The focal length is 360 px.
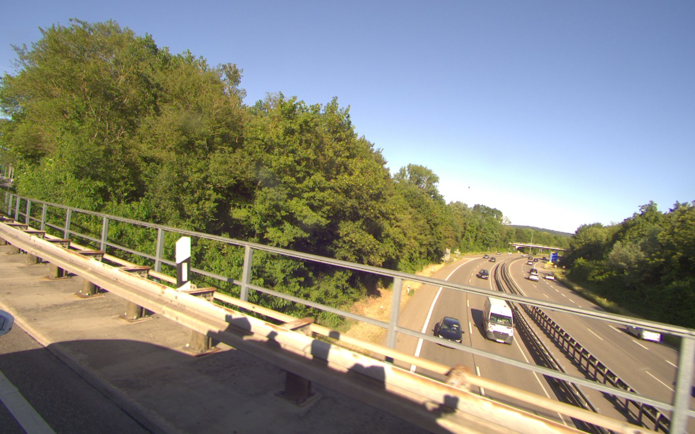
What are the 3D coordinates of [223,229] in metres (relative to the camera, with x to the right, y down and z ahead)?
(-7.02, 0.12, 19.97)

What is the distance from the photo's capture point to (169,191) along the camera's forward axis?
15.2 metres

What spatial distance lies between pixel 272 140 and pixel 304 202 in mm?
4388

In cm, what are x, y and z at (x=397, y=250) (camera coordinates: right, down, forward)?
(475, 226, 3460)

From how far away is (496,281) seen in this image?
2795 inches

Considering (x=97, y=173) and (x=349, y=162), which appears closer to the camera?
(x=97, y=173)

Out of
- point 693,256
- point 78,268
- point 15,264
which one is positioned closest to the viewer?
point 78,268

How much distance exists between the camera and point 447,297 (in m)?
45.1

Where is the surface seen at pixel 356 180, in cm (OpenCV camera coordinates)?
(48, -295, 2362)

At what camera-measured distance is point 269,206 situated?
695 inches

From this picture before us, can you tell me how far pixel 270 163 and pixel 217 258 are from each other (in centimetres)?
527

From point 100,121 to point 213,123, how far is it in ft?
15.4

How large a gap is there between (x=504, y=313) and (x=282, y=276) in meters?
20.1

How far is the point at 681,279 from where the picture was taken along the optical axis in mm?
47134

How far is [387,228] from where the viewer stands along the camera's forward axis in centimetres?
3202

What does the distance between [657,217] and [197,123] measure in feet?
255

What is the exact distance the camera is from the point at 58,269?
574cm

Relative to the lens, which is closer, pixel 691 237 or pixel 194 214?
pixel 194 214

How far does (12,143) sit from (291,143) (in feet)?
74.3

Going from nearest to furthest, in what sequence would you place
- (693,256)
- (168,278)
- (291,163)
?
(168,278), (291,163), (693,256)

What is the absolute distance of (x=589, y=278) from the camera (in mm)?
78361

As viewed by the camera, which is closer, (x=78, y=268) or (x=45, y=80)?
(x=78, y=268)

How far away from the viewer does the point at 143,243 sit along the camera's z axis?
14.9m
